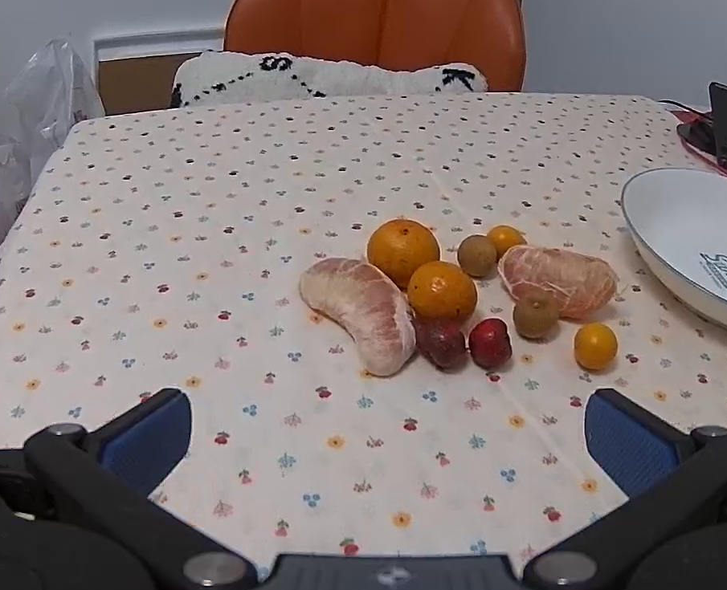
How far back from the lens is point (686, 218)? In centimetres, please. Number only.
43.4
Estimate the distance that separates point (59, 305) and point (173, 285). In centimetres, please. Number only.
7.3
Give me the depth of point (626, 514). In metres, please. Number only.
0.070
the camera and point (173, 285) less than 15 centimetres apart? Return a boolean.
false
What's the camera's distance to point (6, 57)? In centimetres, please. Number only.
148.4
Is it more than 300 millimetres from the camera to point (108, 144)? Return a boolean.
true
